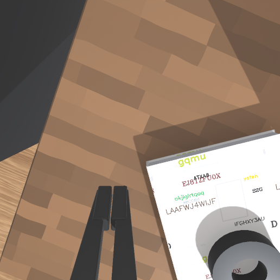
left/right shift for the book = Right: 9.4 cm
the book vert. offset from the tool axis, wrist cam = Down: 7.4 cm
the book ahead of fingertips along the gripper's axis = 7.5 cm
